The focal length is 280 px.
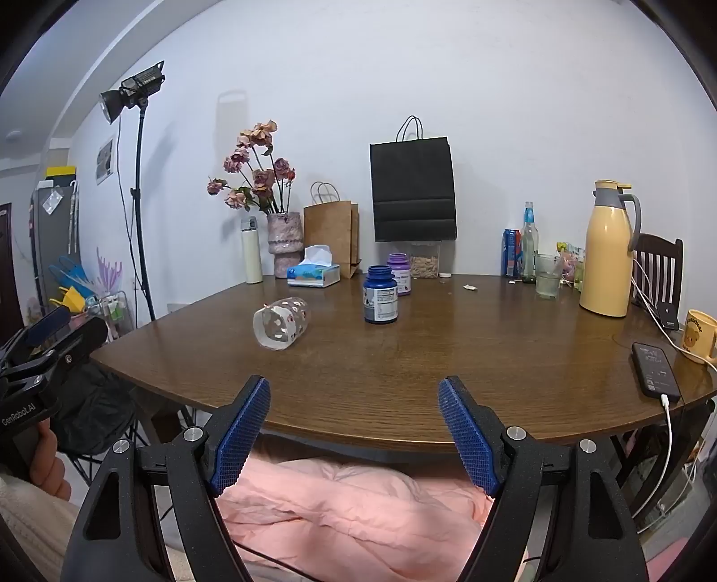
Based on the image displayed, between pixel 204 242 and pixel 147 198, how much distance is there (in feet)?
1.989

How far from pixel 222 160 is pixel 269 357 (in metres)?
1.092

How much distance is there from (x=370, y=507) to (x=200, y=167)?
144.0cm

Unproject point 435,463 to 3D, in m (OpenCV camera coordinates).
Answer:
(0.091, 0.180, 0.263)

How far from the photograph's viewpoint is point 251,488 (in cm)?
21.9

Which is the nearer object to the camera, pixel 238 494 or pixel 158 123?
pixel 238 494

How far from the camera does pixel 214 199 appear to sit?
110.0cm

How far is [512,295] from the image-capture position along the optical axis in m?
0.637

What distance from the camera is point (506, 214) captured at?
0.825 metres

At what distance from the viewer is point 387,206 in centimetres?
81.4

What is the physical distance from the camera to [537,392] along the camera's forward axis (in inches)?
9.94

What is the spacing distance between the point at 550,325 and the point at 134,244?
2.059 meters

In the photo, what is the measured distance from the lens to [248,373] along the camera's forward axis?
1.119 ft

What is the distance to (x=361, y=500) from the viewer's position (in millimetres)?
204

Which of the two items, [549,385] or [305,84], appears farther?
[305,84]

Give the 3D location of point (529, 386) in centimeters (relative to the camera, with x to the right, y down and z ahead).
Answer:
(20.7, 9.7, 26.7)

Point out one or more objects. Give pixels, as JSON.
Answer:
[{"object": "glass", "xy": [548, 276]}]
